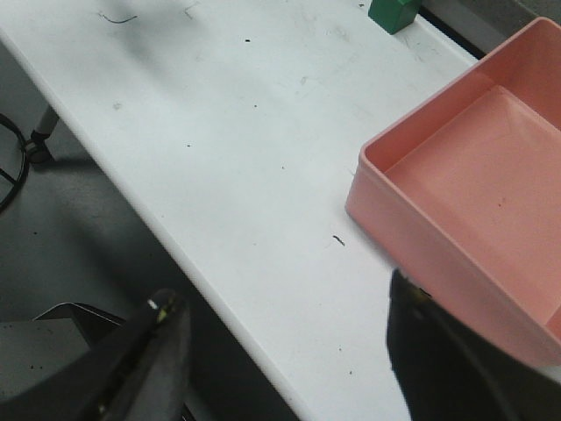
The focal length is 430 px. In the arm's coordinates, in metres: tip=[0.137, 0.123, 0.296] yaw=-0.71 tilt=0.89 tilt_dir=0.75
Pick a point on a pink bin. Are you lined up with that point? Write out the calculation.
Pink bin: pixel (457, 188)
Going straight down, the gripper lands at: (243, 410)
Error right in the picture ≈ 0.229 m
Error up in the picture ≈ 0.221 m
Picture right, in the arm's axes = (cos(yaw), sin(yaw)) = (cos(-0.71), sin(-0.71)) = (0.758, -0.652)
Picture up, in the arm's axes = (-sin(yaw), cos(yaw)) = (0.652, 0.758)
Move = error right · picture right + error up · picture up = 0.229 · (0.758, -0.652) + 0.221 · (0.652, 0.758) = (0.318, 0.018) m
Goal = tip + move = (0.137, 0.123) + (0.318, 0.018) = (0.455, 0.141) m
Distance to move = √(0.318² + 0.018²) = 0.319 m
Lined up (within 0.02 m)? 0.319 ≥ 0.02, so no
